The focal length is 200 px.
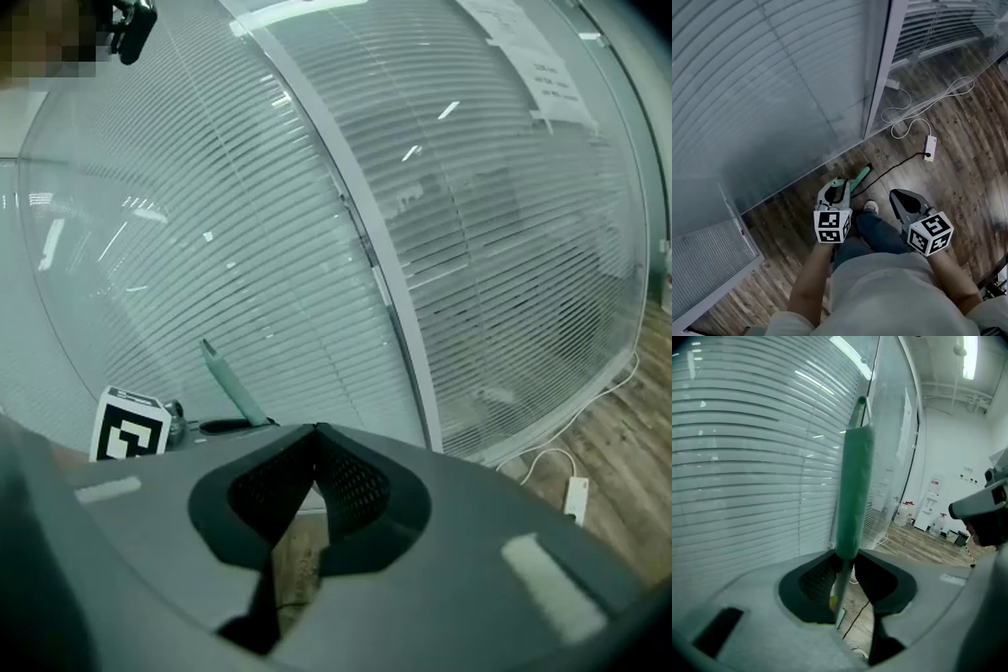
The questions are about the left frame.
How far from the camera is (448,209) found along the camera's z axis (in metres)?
0.30

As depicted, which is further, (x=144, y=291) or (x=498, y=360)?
(x=498, y=360)

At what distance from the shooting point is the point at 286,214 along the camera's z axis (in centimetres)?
31.5

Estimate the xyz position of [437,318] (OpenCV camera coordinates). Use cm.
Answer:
(21.2, -3.5, 39.3)

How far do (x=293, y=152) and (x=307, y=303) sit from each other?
0.29m

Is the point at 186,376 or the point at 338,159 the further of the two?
the point at 186,376

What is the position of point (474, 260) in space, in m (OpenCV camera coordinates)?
(0.280, -0.146, 0.343)

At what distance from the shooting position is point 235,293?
1.213ft

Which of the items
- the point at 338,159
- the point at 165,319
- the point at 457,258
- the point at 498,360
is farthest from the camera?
the point at 498,360

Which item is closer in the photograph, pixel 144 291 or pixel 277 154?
pixel 277 154

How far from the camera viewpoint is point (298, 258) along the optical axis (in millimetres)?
349

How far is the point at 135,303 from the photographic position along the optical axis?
0.36 metres

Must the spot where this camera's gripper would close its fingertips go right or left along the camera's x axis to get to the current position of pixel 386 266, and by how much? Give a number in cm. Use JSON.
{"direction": "right", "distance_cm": 10.5}

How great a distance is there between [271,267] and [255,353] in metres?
0.20

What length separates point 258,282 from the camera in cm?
36.4

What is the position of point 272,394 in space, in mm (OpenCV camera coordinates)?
(-159, 150, 477)

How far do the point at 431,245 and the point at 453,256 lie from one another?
0.05 meters

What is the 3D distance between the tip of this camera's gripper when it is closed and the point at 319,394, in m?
0.39

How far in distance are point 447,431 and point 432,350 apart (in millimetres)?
305

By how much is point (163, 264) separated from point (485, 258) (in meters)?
0.69

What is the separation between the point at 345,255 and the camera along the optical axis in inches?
13.81

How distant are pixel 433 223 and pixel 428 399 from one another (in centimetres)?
37.7

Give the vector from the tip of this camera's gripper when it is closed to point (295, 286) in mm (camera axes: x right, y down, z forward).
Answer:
(-62, -144, 264)

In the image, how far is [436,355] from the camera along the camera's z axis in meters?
0.43

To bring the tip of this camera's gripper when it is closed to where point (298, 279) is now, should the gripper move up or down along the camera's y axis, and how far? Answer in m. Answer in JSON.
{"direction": "up", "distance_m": 0.158}

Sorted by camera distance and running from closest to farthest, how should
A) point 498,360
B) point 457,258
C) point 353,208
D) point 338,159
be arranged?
point 338,159, point 353,208, point 457,258, point 498,360

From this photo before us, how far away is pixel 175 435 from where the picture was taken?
0.15 meters
